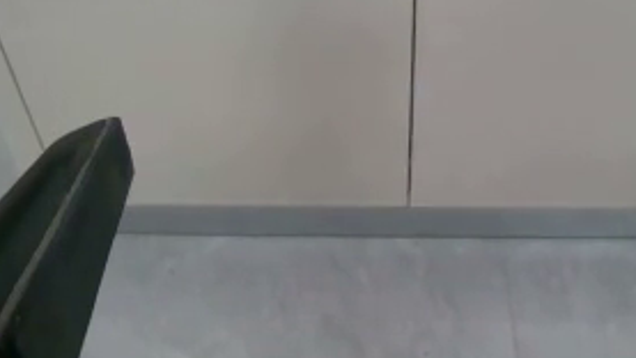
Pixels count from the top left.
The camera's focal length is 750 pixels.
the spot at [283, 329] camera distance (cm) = 91.2
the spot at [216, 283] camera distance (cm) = 97.4
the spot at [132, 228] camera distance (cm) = 102.2
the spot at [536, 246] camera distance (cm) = 97.5
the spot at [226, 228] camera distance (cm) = 101.8
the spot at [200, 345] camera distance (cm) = 90.3
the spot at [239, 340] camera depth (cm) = 90.5
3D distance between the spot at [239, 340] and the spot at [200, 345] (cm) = 4.6
